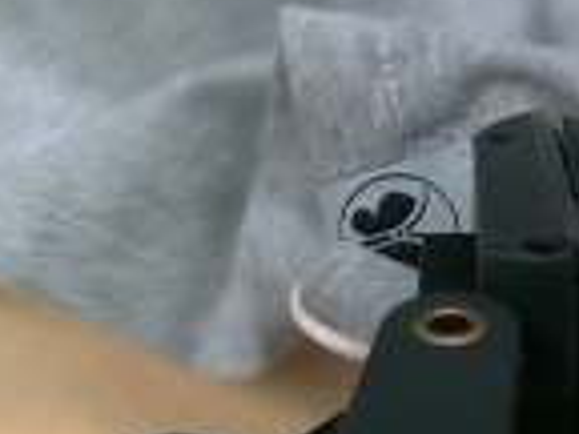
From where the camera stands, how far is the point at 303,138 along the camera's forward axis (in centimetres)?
16.9

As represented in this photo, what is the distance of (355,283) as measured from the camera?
0.440 ft

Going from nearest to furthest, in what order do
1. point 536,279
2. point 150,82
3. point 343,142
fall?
1. point 536,279
2. point 343,142
3. point 150,82

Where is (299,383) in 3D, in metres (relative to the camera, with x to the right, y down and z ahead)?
(0.003, 0.029, 0.159)

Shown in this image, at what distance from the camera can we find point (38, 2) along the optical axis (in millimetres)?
210

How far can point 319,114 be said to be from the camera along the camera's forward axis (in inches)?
6.54

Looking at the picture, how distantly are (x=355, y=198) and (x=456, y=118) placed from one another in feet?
0.086

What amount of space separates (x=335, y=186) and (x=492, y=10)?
0.197 feet

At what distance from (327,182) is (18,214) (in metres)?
0.057

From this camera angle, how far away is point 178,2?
20.1 centimetres

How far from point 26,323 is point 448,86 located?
90mm

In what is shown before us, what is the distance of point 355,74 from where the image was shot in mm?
165

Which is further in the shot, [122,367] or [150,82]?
[150,82]

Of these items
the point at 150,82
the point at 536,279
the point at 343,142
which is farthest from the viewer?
the point at 150,82

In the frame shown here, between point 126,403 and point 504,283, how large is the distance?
0.100 meters

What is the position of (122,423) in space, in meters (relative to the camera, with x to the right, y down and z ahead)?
(-0.027, 0.036, 0.163)

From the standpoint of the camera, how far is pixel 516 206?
0.296ft

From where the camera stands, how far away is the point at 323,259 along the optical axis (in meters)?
0.144

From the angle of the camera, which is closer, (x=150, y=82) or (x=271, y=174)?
(x=271, y=174)

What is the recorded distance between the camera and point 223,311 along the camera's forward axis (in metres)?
0.168

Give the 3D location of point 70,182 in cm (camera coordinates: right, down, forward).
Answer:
(-4.0, -0.7, 17.6)

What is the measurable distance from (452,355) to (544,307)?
14 millimetres
